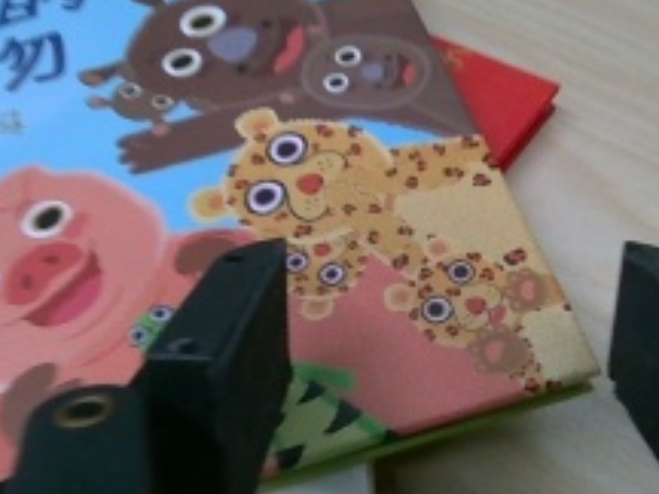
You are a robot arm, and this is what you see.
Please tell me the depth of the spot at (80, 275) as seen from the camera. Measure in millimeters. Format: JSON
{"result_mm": 129}

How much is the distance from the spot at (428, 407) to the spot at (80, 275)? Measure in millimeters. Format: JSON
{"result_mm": 70}

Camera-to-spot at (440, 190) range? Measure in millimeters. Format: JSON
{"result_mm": 130}

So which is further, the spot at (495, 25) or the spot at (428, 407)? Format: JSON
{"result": "spot at (495, 25)"}

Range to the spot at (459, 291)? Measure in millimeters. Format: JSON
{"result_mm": 116}

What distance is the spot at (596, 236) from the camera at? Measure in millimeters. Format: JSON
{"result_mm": 153}

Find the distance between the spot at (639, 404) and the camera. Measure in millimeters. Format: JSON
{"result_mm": 87}

